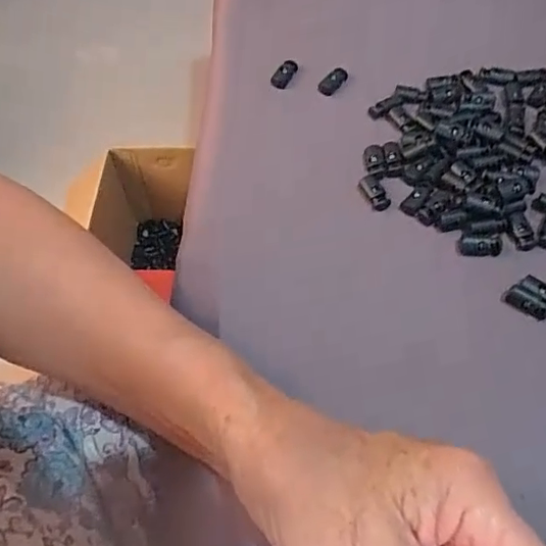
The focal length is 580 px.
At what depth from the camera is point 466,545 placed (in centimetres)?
18.9

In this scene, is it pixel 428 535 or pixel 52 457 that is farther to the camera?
pixel 52 457

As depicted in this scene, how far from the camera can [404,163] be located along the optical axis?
338 mm

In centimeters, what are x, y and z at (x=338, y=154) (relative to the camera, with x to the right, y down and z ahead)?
(4.5, -8.1, 40.0)

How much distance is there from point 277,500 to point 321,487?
1.6 cm

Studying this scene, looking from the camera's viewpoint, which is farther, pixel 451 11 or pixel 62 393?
pixel 451 11

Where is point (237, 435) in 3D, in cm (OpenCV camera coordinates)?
(-1.3, 6.0, 21.6)

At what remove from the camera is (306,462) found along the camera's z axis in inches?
7.91

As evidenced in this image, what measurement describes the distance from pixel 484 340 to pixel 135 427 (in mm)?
280

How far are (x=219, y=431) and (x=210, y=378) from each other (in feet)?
0.07

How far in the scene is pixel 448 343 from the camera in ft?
1.53

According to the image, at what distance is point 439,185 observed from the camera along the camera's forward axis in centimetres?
32.8

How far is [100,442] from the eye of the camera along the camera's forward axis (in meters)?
0.32

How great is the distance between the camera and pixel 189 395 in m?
0.23

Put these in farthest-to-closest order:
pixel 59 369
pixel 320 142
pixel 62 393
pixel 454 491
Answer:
pixel 320 142 → pixel 62 393 → pixel 59 369 → pixel 454 491

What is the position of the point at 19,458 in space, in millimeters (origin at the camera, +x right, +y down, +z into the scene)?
(-125, 92, 289)

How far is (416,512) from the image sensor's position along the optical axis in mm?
190

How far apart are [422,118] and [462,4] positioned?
350 millimetres

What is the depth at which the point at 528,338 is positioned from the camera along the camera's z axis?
2.018 feet

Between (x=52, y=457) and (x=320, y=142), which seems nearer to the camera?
(x=52, y=457)

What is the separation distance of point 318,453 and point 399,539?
36mm

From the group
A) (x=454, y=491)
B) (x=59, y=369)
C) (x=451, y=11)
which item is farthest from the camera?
(x=451, y=11)

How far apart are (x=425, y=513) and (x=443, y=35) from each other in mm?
582
